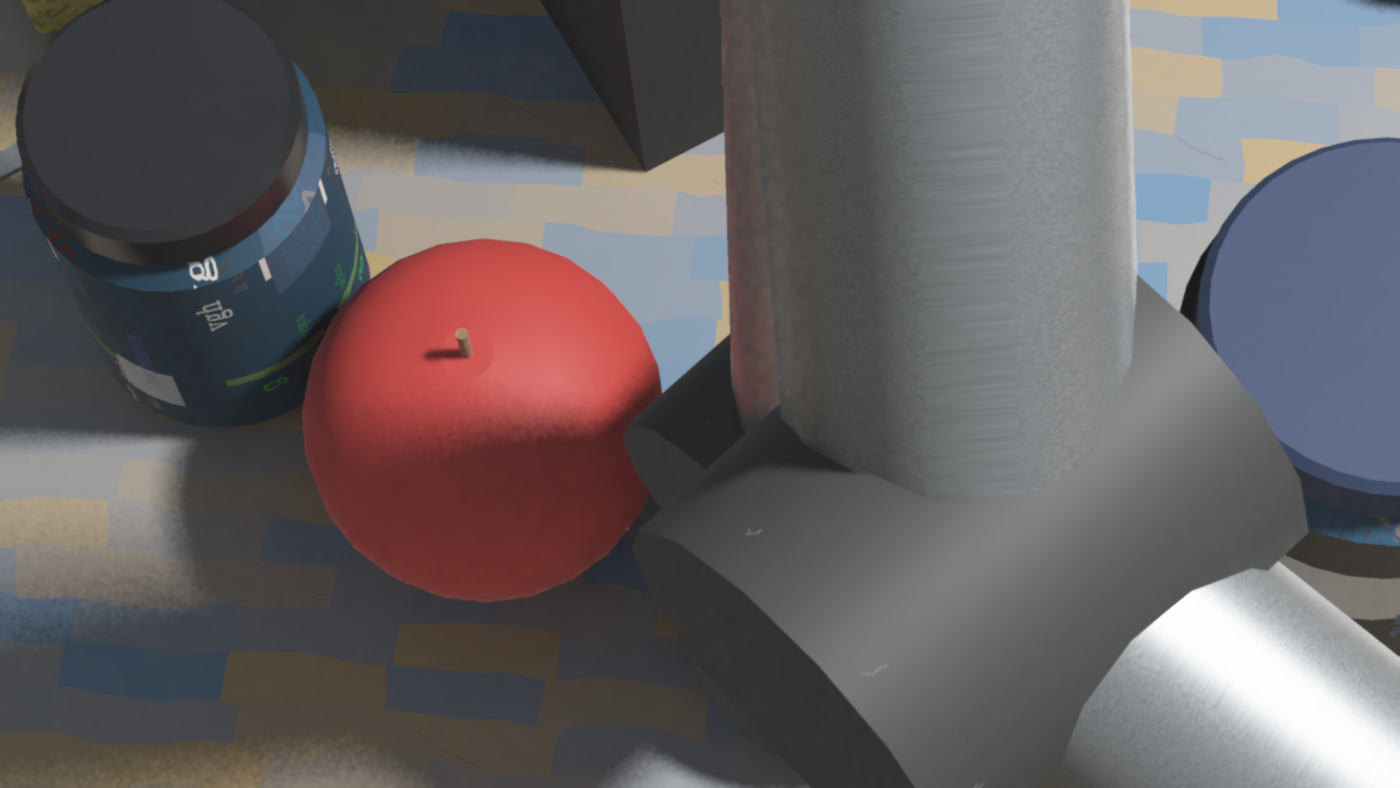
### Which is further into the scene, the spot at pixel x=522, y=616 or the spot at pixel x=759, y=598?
The spot at pixel x=522, y=616

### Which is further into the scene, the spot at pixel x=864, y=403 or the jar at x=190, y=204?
The jar at x=190, y=204

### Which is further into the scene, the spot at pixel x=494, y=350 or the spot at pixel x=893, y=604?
The spot at pixel x=494, y=350

